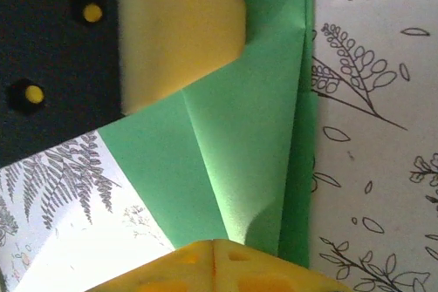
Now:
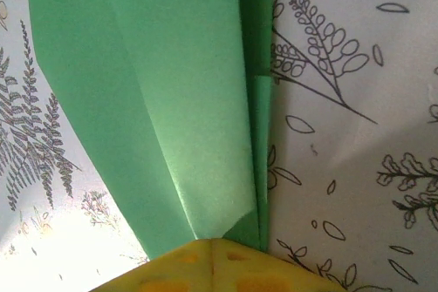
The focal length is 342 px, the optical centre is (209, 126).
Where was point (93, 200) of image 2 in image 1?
[134, 214]
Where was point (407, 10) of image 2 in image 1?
[428, 34]
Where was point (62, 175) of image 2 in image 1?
[101, 192]
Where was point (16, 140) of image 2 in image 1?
[50, 162]
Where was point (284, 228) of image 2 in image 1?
[326, 226]
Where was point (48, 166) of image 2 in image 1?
[86, 185]
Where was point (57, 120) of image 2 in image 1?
[94, 141]
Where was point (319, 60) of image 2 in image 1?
[352, 78]
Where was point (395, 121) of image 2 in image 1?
[423, 127]
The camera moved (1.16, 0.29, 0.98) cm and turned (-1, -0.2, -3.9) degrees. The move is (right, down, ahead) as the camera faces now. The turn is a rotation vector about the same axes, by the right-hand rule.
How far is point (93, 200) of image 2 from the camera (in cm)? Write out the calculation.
Same point in image 1: (134, 214)
Lens distortion: small
With the camera's turn undone = (134, 214) rotated by (1, 0.2, 3.9) degrees = (130, 202)
Parallax in x = 130 − 93 = 37 px
Pixels from centre = 130 − 209 = -79 px
Depth = (focal length × move right − pixels from centre × move ahead) ÷ parallax = (342 × 1.16 − (-79) × 0.98) ÷ 37 = (396.72 − (-77.42)) ÷ 37 = 474.14 ÷ 37 = 12.8 cm
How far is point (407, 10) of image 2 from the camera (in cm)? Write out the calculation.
Same point in image 1: (428, 34)
Lens distortion: small
With the camera's turn undone = (428, 34) rotated by (1, 0.2, 3.9) degrees = (437, 43)
Parallax in y = 43 − 10 = 33 px
Pixels from centre = 43 − 126 = -83 px
Depth = (focal length × move down − pixels from centre × move ahead) ÷ parallax = (342 × 0.29 − (-83) × 0.98) ÷ 33 = (99.18 − (-81.34)) ÷ 33 = 180.52 ÷ 33 = 5.5 cm
